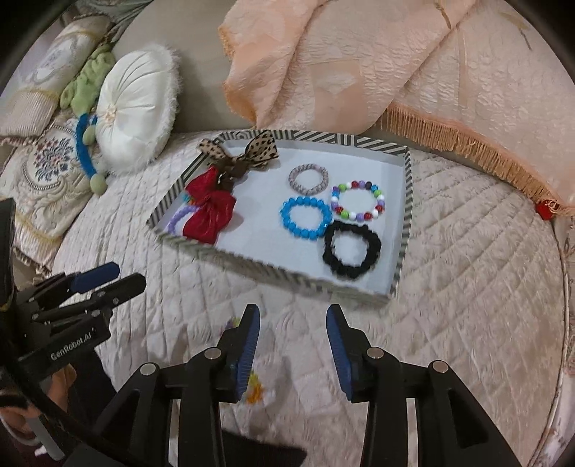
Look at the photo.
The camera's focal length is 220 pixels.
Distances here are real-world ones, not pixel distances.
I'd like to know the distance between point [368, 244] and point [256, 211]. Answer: ~14.8 cm.
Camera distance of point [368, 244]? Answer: ~22.0 cm.
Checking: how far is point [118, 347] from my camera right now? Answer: ~21.7 cm.
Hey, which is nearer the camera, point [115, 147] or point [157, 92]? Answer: Point [157, 92].
